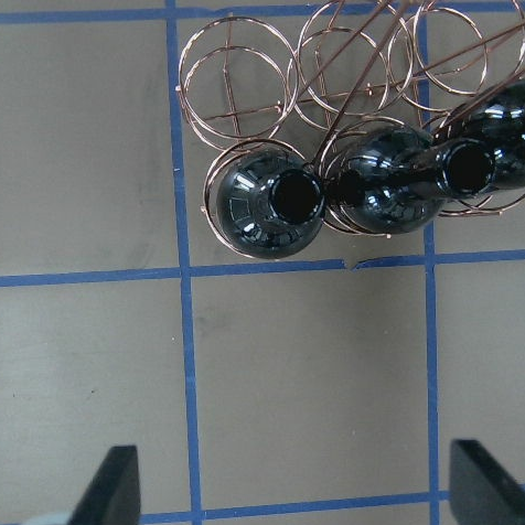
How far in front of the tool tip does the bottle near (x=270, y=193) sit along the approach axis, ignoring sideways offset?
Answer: 0.080 m
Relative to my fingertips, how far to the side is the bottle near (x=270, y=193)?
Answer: Left 0.004 m
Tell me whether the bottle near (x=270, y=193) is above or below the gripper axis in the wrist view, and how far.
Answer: Up 0.084 m
